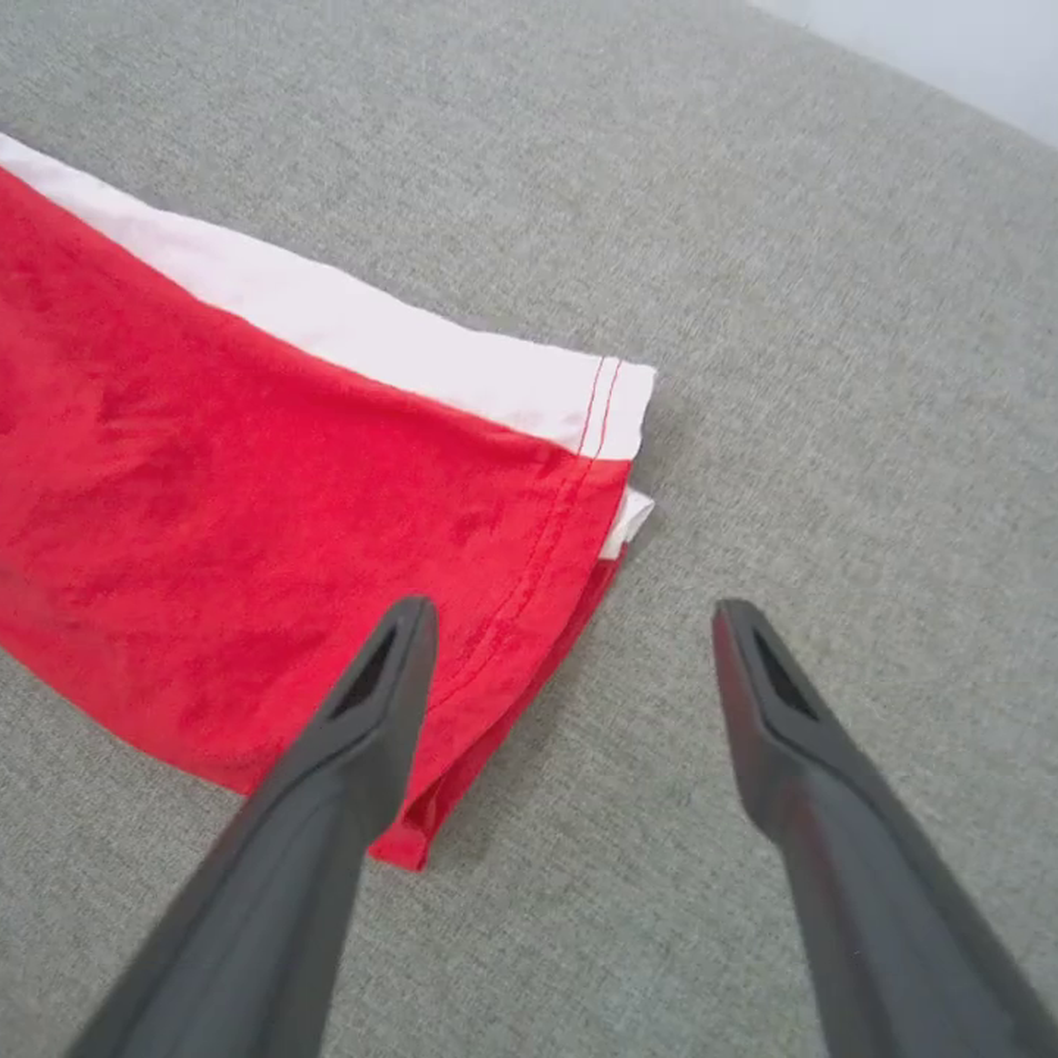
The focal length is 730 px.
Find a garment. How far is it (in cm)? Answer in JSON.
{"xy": [172, 445], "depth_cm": 22.0}
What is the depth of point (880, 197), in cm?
28.7
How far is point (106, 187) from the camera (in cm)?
24.9
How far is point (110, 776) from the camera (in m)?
0.197
